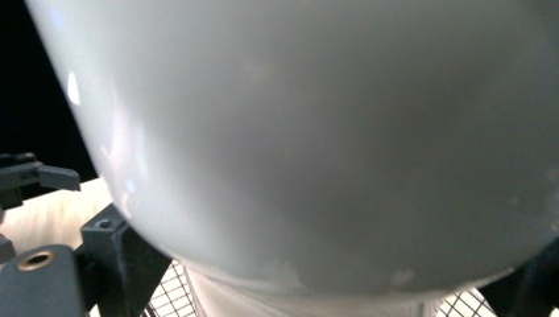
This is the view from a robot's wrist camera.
Q: How far away does the spot at [32, 159] sit from the point where this was shot?
A: 328 mm
Q: The spot at [54, 214] or the spot at [17, 171]: which one is nearer the camera?
A: The spot at [17, 171]
Q: I want to know how far the spot at [25, 157] is from the camera.
A: 324 mm
Q: Depth reading at the spot at [13, 192]?
A: 304 mm
Q: What distance separates the spot at [70, 238] from the camera?
A: 349 mm
Q: How far back from the lens is the spot at [61, 181]?
A: 315 mm
